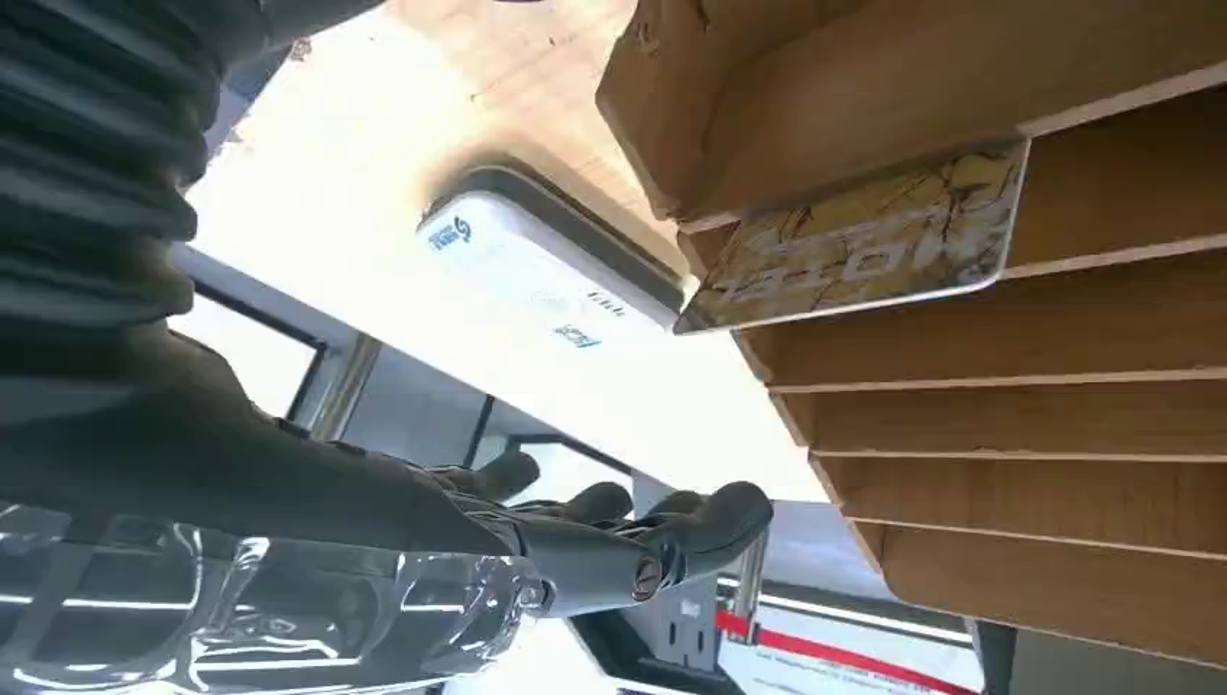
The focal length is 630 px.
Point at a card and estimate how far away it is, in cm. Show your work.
Location: (860, 246)
Edge pixels: (701, 286), (1018, 206)
Size in pixels = sqrt((1018 - 701)^2 + (286 - 206)^2) = 327 px
Real size ≈ 5.3 cm
Distance from the camera = focal length * real size / size in pixels = 630 * 5.3 / 327 = 10.2 cm
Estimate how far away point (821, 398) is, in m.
0.182
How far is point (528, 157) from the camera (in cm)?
26.6
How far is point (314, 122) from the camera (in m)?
0.283
